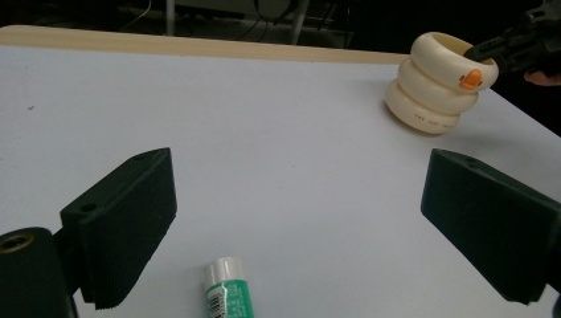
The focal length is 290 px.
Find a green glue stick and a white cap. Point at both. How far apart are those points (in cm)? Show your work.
Green glue stick: at (228, 301), depth: about 15.4 cm
White cap: at (222, 269), depth: about 16.7 cm
Difference in the image plane: about 1.3 cm
Depth difference = 16.7 - 15.4 = 1.3 cm
Straight-line distance = sqrt(difference in the image plane^2 + depth difference^2) = sqrt(1.3^2 + 1.3^2) = 1.8 cm
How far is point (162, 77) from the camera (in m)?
0.323
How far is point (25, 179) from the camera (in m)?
0.198
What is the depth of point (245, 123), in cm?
30.4
